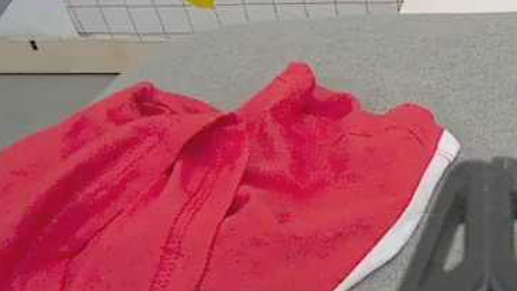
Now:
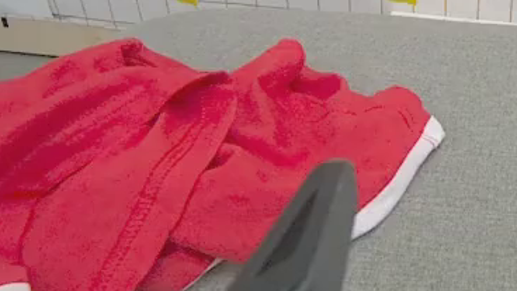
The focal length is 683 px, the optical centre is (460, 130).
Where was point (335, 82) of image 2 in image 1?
[346, 102]
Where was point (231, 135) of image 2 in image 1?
[247, 176]
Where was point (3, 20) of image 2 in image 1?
[32, 43]
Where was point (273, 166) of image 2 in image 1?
[291, 202]
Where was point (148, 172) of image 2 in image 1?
[169, 226]
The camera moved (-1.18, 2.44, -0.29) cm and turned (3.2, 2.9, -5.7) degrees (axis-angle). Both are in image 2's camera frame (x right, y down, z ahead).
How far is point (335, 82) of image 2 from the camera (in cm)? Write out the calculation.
In image 1: (346, 102)
Lens distortion: small
Corrected for the turn = (346, 102) rotated by (-3.2, -2.9, 5.7) degrees = (312, 127)
Shift in y = 127 - 82 = 45 px
Pixels from centre = 127 - 130 = -3 px
Depth = (focal length * move down - pixels from centre * move ahead) / shift = (683 * 2.44 - (-3) * (-0.29)) / 45 = (1666.52 - 0.87) / 45 = 1665.65 / 45 = 37.0 cm
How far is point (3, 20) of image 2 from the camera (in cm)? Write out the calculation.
In image 1: (32, 43)
Lens distortion: too large to triangulate
Estimated depth ≈ 113.2 cm
